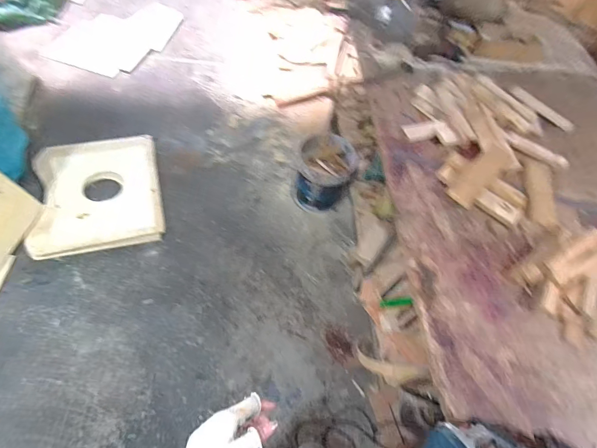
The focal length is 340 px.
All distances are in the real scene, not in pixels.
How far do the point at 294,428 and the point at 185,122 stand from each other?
1.584 metres

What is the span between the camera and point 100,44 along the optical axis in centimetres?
197.9

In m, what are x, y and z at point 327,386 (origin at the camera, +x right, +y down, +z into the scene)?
(0.114, 0.636, 1.331)

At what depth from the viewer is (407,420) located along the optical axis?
3.561ft

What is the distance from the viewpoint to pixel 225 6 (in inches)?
95.79

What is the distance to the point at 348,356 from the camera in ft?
4.558

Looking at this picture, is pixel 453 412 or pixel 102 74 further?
pixel 102 74

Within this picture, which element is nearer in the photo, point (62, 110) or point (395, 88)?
point (395, 88)

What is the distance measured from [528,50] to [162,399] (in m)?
1.976

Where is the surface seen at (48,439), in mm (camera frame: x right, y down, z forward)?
(-842, 726, 1147)

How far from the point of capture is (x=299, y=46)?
220.0 centimetres

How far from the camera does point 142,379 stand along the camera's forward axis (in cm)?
126.9

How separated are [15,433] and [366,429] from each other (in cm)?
120.2

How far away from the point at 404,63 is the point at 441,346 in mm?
1005

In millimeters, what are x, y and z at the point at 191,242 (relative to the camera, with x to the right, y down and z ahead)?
(-489, 87, 1560)

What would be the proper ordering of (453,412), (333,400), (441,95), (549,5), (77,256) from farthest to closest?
(549,5), (77,256), (333,400), (441,95), (453,412)

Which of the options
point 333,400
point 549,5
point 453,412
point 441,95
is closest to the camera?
point 453,412

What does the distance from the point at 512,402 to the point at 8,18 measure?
2.667 metres

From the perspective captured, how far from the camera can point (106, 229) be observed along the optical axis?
1.538m

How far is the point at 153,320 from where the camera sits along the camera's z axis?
1.370 m

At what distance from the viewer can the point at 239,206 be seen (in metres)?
1.687

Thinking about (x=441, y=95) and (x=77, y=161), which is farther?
(x=77, y=161)

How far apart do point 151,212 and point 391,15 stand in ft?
4.341
